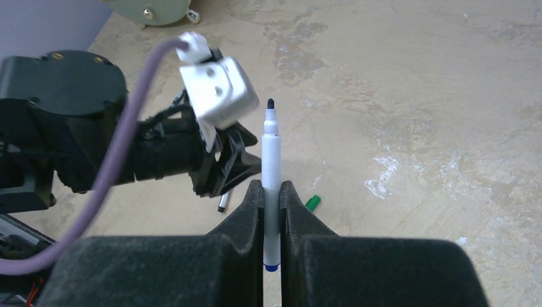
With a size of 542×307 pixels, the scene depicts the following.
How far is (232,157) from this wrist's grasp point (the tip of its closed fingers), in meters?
0.12

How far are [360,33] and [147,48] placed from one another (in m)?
0.47

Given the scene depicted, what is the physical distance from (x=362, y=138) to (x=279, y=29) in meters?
0.28

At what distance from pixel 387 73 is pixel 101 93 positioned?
1.301 feet

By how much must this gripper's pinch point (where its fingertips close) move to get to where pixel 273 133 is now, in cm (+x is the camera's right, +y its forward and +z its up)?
(0.0, -2.6, 2.6)

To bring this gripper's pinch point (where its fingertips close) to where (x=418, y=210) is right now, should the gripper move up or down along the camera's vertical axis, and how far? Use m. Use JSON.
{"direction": "down", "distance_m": 0.051}

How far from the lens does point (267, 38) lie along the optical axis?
0.53 metres

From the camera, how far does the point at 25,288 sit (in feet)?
1.43

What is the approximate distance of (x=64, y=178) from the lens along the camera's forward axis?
209 millimetres

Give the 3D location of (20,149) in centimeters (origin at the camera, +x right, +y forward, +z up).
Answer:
(-17.0, 18.1, 0.5)

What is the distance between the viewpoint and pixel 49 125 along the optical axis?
0.17 metres

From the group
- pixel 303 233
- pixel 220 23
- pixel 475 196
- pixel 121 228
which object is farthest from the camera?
pixel 220 23

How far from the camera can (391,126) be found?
39.8 cm

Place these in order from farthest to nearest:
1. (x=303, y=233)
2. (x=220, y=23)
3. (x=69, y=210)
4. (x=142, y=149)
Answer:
(x=220, y=23) → (x=69, y=210) → (x=142, y=149) → (x=303, y=233)

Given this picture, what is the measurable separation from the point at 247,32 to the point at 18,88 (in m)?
0.46

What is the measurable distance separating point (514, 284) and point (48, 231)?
2.336 ft

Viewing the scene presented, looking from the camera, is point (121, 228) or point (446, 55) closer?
point (446, 55)

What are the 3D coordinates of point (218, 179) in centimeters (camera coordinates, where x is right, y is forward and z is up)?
(-5.8, 28.0, -2.2)

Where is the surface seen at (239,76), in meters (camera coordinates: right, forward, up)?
(-0.027, 0.202, 0.059)

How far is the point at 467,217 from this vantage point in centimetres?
32.8

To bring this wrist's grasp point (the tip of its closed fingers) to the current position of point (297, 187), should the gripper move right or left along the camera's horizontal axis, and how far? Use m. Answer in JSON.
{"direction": "right", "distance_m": 0.033}

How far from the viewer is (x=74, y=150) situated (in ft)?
0.61

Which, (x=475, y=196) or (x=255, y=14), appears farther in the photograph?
(x=255, y=14)

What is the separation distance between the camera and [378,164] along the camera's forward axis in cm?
38.2

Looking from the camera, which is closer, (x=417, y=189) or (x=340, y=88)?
(x=417, y=189)

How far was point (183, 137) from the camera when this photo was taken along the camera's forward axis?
25.0 centimetres

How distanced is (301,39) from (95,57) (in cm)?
39.6
